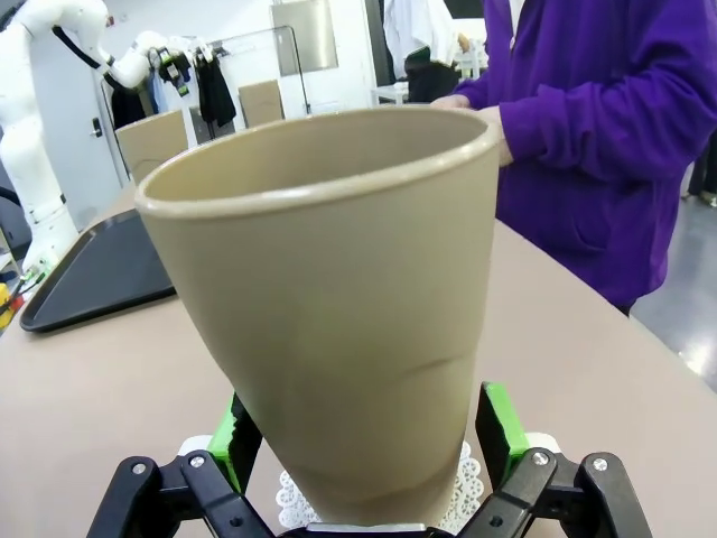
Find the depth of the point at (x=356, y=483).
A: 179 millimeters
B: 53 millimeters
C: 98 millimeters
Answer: C: 98 millimeters
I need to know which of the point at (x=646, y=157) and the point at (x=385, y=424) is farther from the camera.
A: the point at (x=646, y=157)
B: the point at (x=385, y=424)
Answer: A: the point at (x=646, y=157)
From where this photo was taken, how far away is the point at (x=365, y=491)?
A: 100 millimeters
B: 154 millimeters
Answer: A: 100 millimeters
